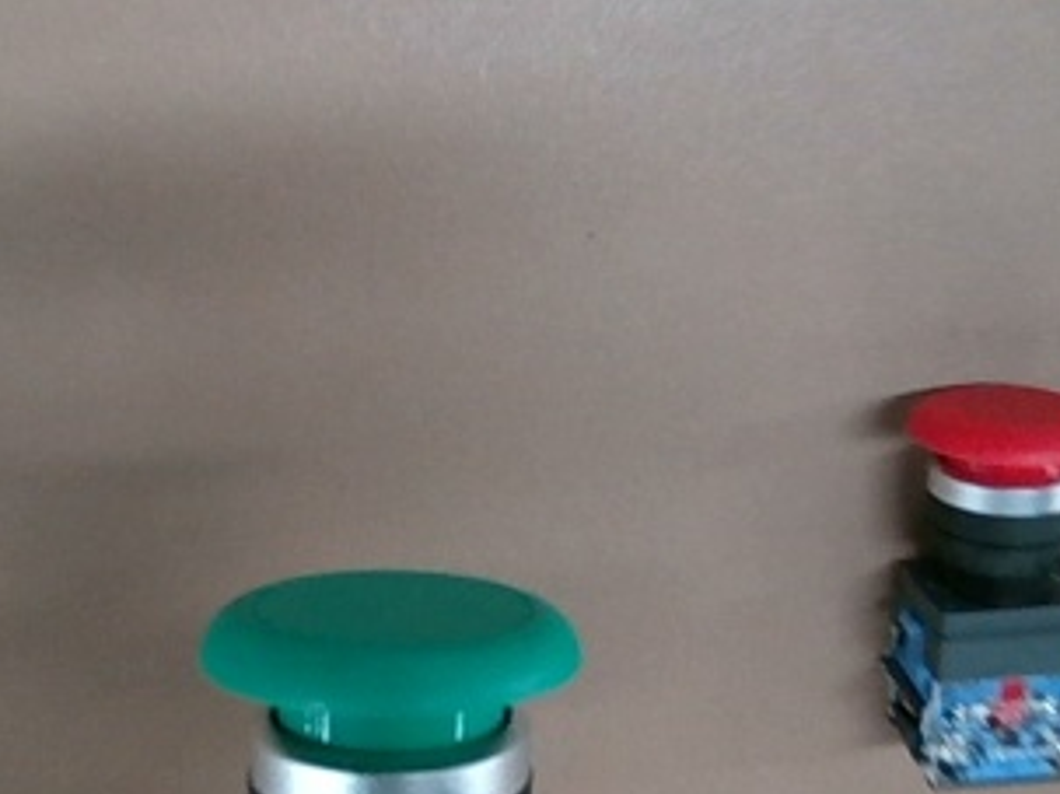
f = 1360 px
> Starting above the green-capped button at (393,659), does the gripper need to move right in the image to reach the red-capped button at (1005,589)?
yes
> Suppose scene points in front of the lens get negative z values. Which object's z is the maximum of the two, the green-capped button at (393,659) or the red-capped button at (1005,589)?
the green-capped button
> Which way should I push the green-capped button at (393,659) to get it farther from the red-capped button at (1005,589): left or right, from the camera's view?
left
> Is it true that the green-capped button at (393,659) is closer to the camera than the red-capped button at (1005,589)?
yes
